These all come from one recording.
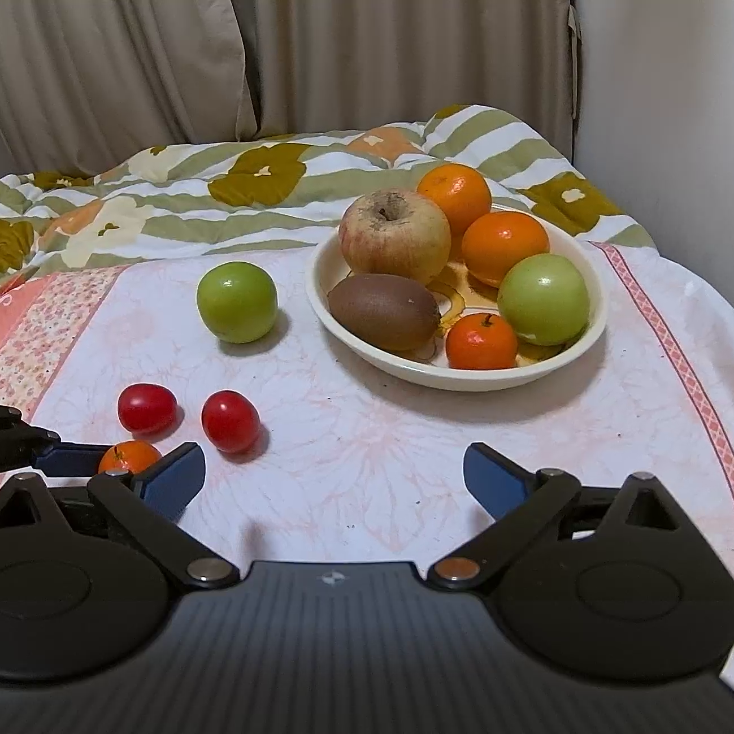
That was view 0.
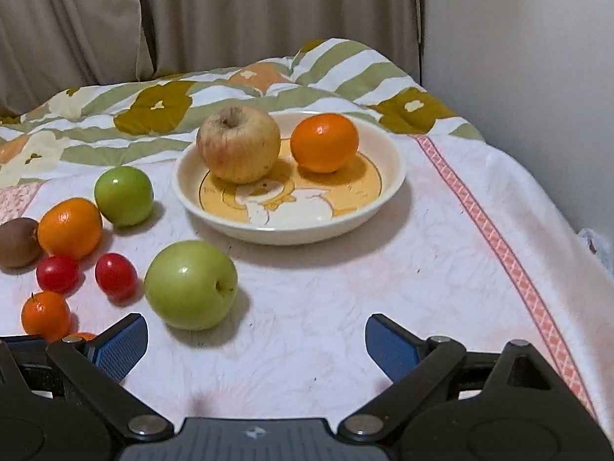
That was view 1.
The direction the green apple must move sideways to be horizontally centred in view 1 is right.
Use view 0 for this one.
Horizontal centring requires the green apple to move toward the right.
